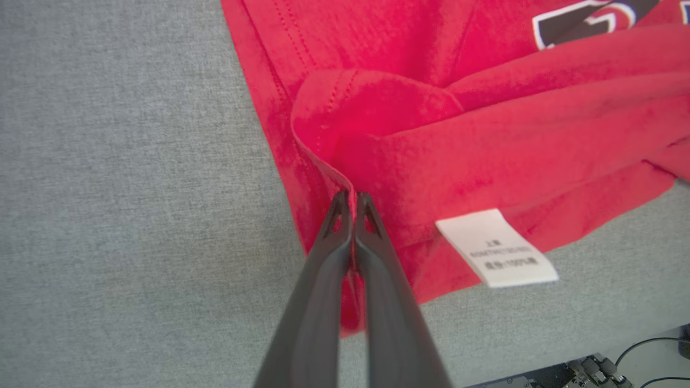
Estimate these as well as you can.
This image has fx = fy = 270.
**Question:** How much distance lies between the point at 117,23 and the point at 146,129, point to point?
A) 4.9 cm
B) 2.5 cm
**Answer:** A

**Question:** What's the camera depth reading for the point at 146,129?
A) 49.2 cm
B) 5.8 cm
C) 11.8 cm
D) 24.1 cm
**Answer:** C

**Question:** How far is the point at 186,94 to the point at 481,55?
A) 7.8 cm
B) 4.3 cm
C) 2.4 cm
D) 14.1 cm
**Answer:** D

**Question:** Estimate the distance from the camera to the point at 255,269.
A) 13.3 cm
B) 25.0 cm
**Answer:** A

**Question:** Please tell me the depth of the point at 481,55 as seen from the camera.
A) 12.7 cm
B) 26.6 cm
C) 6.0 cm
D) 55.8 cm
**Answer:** A

